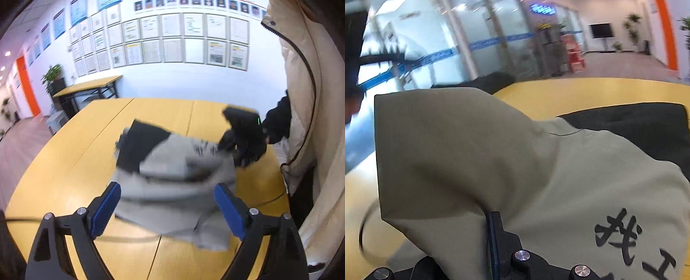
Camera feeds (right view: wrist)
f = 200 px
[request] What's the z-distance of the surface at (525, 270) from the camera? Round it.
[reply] 3 in
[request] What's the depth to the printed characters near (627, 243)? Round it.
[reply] 5 in
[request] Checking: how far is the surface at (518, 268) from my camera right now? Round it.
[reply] 3 in
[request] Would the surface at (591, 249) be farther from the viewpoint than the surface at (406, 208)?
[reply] yep
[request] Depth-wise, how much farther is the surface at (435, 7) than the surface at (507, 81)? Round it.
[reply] 38 in
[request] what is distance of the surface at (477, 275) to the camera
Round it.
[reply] 3 in
